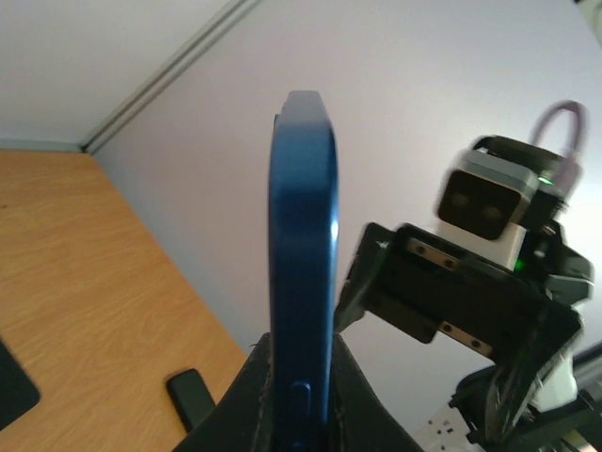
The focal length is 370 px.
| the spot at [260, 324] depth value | 83.4 cm. |
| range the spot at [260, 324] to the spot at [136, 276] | 30.0 cm. |
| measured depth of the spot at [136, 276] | 65.8 cm. |
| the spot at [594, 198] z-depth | 71.2 cm. |
